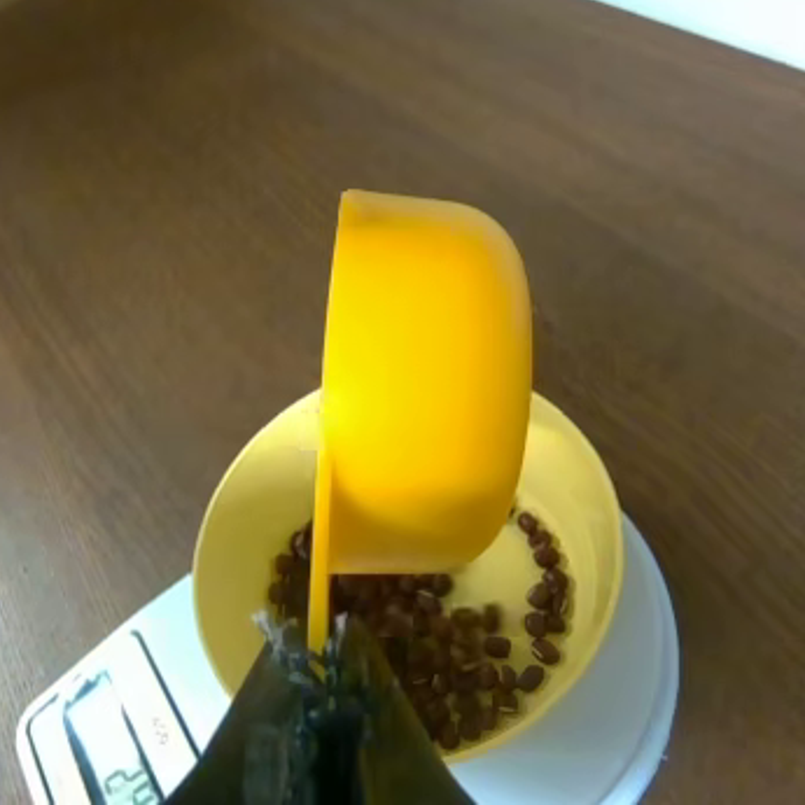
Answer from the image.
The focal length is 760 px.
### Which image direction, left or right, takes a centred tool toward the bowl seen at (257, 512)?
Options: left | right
left

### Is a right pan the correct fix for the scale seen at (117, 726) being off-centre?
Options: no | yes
no

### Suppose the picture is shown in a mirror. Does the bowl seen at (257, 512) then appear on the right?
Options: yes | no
yes

